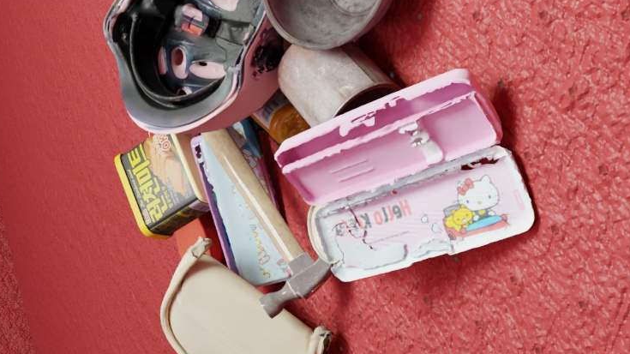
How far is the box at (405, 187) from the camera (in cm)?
69.6
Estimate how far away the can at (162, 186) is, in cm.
109.1
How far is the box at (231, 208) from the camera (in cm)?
103.5
